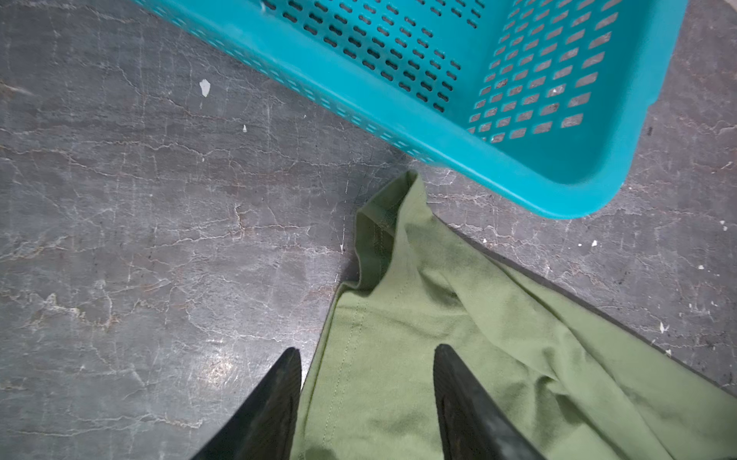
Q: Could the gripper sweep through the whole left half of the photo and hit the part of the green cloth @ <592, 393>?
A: No.
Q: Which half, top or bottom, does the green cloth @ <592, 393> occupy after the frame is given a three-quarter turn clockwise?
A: Top.
